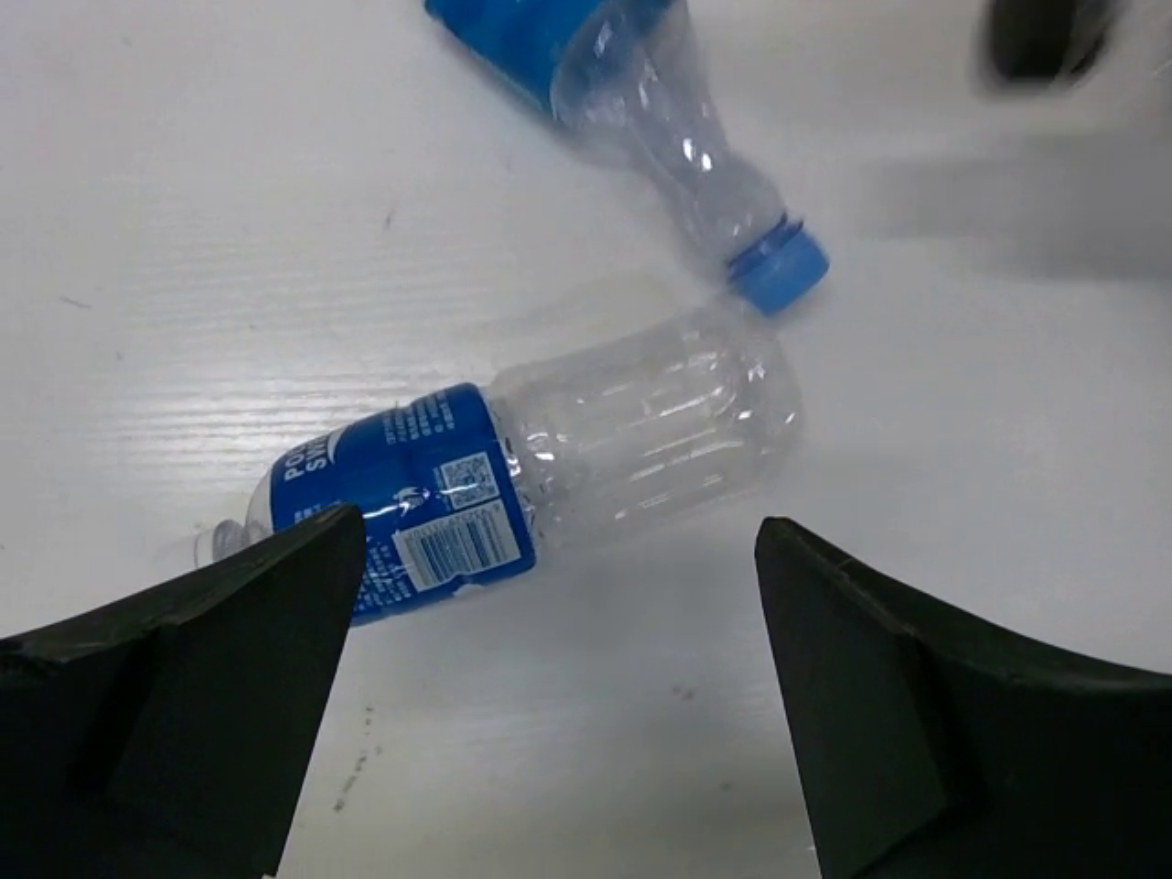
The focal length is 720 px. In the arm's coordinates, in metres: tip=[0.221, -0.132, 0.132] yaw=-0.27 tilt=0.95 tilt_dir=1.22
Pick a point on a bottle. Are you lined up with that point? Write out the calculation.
Bottle: at (583, 449)
Going straight down, the gripper lands at: (539, 514)
Offset right in the image ~ 0.019 m
Offset up in the image ~ 0.023 m
Image right, in the arm's axes = (cos(yaw), sin(yaw)) = (cos(-0.27), sin(-0.27)) = (0.964, -0.267)
Image up, in the arm's axes = (-sin(yaw), cos(yaw)) = (0.267, 0.964)
Move = offset right * image right + offset up * image up = 0.019 * (0.964, -0.267) + 0.023 * (0.267, 0.964) = (0.024, 0.017) m
New position = tip + move = (0.221, -0.132) + (0.024, 0.017) = (0.245, -0.115) m
Length of the move = sqrt(0.024**2 + 0.017**2) = 0.029 m
Lined up (within 0.02 m)? 0.029 >= 0.02, so no
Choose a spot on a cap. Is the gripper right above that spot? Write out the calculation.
Cap: at (779, 270)
Going straight down, the gripper lands at: (539, 514)
Offset right in the image ~ 0.082 m
Offset up in the image ~ 0.084 m
Image right, in the arm's axes = (cos(yaw), sin(yaw)) = (cos(-0.27), sin(-0.27)) = (0.964, -0.267)
Image up, in the arm's axes = (-sin(yaw), cos(yaw)) = (0.267, 0.964)
Move = offset right * image right + offset up * image up = 0.082 * (0.964, -0.267) + 0.084 * (0.267, 0.964) = (0.101, 0.059) m
New position = tip + move = (0.221, -0.132) + (0.101, 0.059) = (0.322, -0.073) m
Length of the move = sqrt(0.101**2 + 0.059**2) = 0.117 m
Lined up (within 0.02 m)? 0.117 >= 0.02, so no
